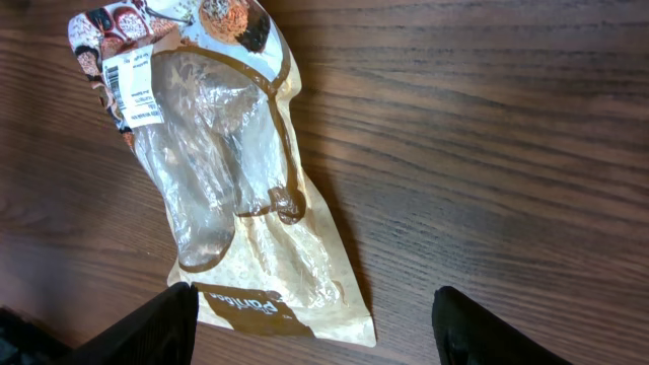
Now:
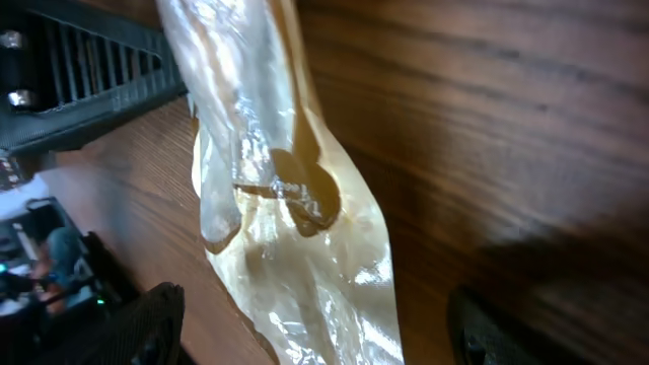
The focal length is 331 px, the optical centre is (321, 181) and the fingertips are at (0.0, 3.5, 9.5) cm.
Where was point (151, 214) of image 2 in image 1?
[108, 268]
